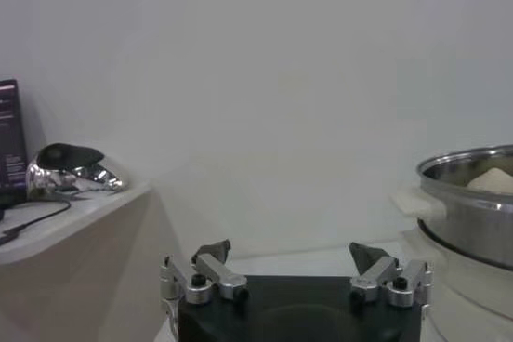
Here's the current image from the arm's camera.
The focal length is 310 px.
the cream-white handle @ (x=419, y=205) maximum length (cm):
7
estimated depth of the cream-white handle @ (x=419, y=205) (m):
0.35
